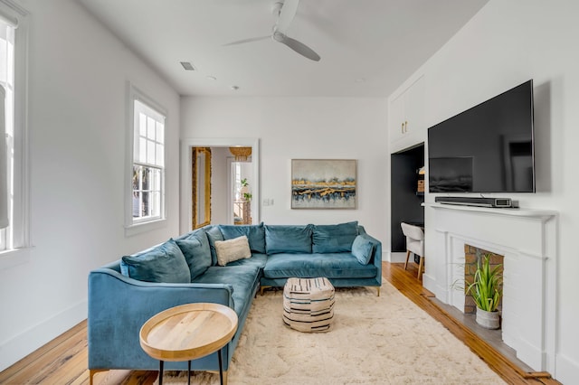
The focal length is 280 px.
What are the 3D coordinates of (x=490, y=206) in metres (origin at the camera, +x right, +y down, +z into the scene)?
(1.63, 0.11, 2.31)

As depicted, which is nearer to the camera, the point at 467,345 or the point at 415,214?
the point at 467,345

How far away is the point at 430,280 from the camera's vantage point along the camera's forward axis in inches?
140

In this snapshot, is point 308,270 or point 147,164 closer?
point 308,270

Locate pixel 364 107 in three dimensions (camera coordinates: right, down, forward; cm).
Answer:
(134, -152, 511)

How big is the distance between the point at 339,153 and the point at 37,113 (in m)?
4.07

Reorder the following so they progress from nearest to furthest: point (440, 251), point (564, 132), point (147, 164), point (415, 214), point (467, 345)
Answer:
point (564, 132)
point (467, 345)
point (440, 251)
point (147, 164)
point (415, 214)

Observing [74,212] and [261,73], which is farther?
[261,73]

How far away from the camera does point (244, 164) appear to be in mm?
9031

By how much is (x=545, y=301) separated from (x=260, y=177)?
4.01 meters

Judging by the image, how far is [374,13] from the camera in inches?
105

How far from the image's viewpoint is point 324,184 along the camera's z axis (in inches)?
199

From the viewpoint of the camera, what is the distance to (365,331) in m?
2.49

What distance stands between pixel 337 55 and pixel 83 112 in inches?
111

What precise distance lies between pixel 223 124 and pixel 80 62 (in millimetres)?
2542

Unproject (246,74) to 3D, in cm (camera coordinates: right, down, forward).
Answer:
(-62, -170, 410)

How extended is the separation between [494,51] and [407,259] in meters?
2.96

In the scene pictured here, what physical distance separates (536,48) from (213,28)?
280 centimetres

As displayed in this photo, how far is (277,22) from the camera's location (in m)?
2.63

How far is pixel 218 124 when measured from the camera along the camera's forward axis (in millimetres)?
5070

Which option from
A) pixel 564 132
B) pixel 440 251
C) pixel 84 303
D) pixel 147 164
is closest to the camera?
pixel 564 132

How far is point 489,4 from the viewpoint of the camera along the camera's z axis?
8.32 ft

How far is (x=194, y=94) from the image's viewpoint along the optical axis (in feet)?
16.4
